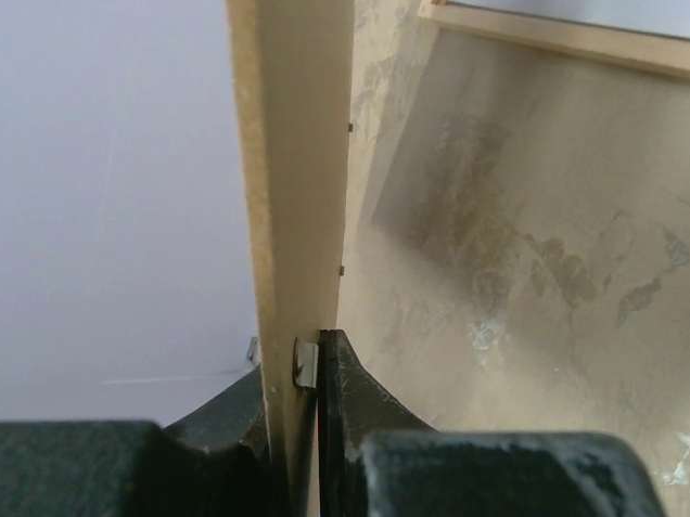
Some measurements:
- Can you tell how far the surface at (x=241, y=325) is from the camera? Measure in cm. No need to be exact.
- about 71cm
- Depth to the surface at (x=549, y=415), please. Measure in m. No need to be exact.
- about 0.36m
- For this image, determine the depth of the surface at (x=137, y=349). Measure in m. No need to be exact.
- about 0.62m
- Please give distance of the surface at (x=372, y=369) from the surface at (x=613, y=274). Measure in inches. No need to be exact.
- about 10in
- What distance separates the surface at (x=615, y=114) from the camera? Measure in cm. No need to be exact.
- about 34cm
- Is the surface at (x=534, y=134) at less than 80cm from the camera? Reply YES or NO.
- YES
